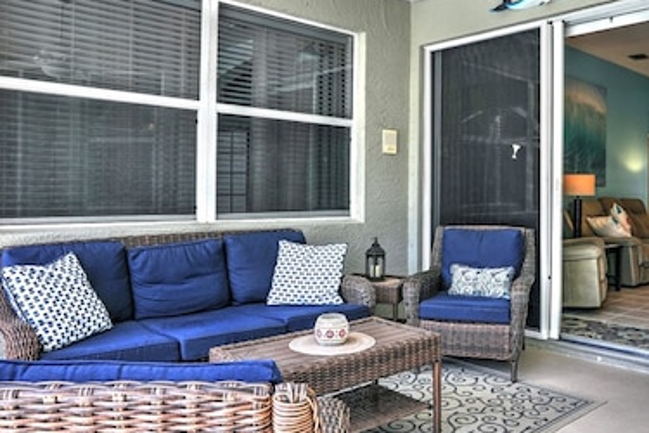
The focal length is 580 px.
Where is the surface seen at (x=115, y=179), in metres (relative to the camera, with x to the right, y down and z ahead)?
(-1.29, -0.24, 3.88)

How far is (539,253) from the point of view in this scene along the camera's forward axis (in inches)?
168

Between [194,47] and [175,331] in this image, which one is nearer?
[175,331]

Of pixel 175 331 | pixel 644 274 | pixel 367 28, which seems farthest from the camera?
pixel 644 274

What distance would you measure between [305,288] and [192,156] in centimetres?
122

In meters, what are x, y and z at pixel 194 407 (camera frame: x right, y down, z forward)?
(-0.23, 0.34, 1.11)

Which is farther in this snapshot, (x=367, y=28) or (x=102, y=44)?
(x=367, y=28)

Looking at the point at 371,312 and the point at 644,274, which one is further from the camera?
the point at 644,274

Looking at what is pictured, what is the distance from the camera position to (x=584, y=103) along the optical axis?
6857 millimetres

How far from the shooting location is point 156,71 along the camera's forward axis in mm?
4002

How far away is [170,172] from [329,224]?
1.28 meters

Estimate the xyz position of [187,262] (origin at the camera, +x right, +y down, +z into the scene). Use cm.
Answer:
(-81, 28, 373)

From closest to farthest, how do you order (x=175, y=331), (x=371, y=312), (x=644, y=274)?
(x=175, y=331), (x=371, y=312), (x=644, y=274)

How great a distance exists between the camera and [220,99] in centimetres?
422

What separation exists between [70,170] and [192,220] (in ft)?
2.63

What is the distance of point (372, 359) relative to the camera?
252 centimetres

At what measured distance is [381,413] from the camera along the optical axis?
2.62m

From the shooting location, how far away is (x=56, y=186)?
3.71 metres

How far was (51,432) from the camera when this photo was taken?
112 cm

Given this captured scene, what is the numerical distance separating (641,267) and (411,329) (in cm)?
466

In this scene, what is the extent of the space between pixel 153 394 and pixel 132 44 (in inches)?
128

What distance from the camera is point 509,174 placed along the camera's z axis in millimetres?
4470

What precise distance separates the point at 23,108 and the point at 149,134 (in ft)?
2.29
